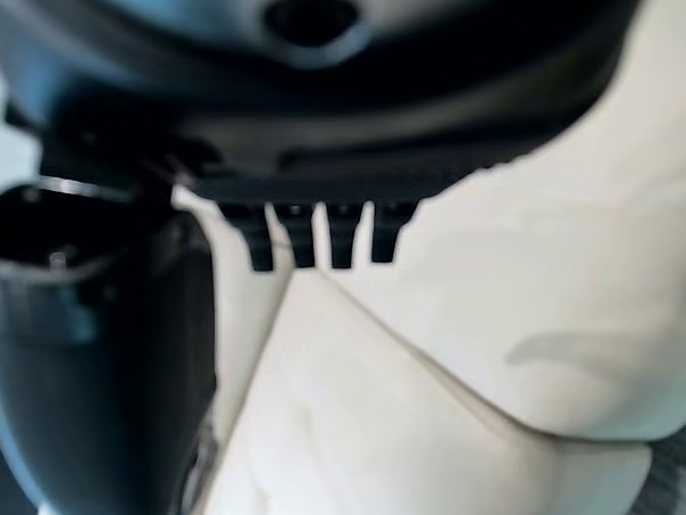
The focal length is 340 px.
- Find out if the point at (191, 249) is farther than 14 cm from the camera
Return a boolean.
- false
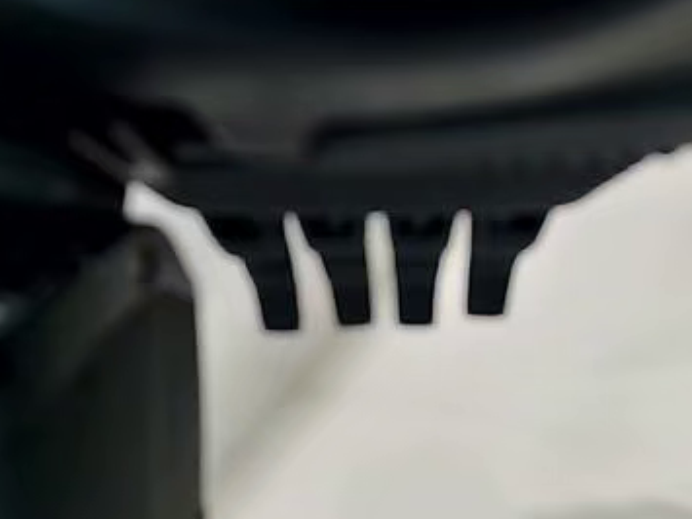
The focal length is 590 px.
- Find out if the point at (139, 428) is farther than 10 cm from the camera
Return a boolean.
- false
